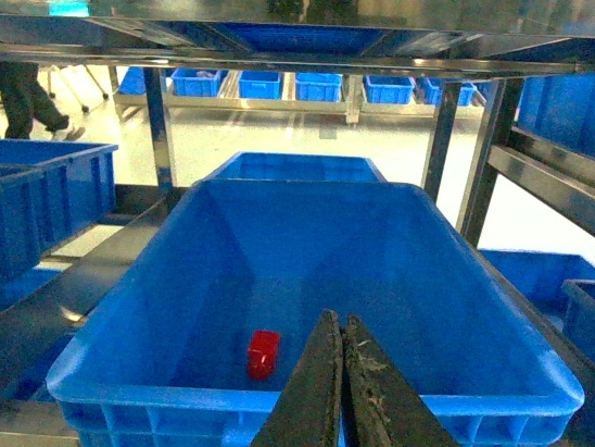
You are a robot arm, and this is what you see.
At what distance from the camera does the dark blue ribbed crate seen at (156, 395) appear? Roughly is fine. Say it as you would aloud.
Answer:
twenty-five centimetres
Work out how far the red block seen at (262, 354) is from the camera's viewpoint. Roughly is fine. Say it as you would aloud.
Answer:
forty-seven centimetres
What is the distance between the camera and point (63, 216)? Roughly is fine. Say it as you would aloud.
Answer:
eighty-seven centimetres
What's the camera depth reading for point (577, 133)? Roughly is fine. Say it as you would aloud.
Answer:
eighty-two centimetres
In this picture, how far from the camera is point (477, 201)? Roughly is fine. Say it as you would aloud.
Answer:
one hundred one centimetres
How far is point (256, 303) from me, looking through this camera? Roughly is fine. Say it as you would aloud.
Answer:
sixty-three centimetres
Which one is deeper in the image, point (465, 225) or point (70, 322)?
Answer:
point (465, 225)
